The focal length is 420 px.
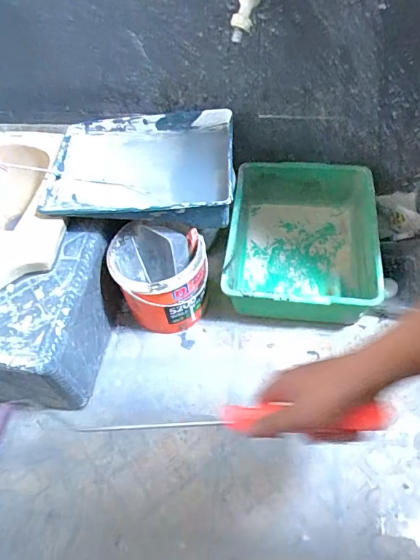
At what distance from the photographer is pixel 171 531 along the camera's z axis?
690 mm

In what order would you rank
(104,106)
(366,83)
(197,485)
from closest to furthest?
(197,485)
(366,83)
(104,106)

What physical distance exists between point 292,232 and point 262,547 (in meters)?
0.672

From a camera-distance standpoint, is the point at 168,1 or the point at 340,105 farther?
the point at 340,105

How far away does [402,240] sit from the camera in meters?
0.897

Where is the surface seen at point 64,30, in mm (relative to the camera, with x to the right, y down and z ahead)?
(-295, -507, 850)

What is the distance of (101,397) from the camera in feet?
2.761

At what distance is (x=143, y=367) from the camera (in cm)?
86.2

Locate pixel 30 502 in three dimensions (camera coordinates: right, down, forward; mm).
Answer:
(-311, 386, 725)

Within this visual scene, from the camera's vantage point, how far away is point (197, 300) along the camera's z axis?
84.8 centimetres

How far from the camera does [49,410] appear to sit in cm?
81.9

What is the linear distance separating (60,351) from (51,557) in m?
0.329

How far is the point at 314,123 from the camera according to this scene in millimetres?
933

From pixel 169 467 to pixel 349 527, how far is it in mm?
309

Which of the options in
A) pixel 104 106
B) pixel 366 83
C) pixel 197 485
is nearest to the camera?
pixel 197 485

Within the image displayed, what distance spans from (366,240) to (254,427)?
25.48 inches

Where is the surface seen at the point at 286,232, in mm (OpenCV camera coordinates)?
(189, -117, 1038)

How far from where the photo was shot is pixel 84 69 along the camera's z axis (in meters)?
0.914

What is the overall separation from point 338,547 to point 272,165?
78.1cm

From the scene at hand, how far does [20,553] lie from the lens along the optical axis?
0.677m

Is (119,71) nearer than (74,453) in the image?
No

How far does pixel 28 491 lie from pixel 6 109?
874mm
